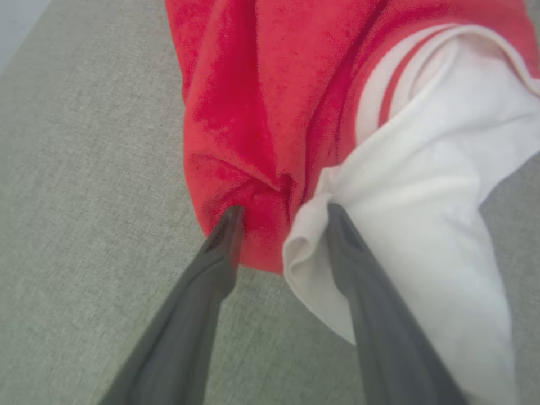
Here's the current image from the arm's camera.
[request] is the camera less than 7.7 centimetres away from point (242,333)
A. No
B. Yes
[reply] A
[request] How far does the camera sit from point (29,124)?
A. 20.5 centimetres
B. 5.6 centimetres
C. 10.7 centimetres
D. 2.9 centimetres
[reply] A
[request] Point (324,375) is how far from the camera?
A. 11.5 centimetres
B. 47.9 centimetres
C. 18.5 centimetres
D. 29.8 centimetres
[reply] A
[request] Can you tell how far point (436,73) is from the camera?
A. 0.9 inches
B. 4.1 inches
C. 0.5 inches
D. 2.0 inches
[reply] B
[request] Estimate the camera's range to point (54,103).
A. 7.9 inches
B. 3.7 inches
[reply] A
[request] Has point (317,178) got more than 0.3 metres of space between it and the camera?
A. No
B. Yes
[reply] A
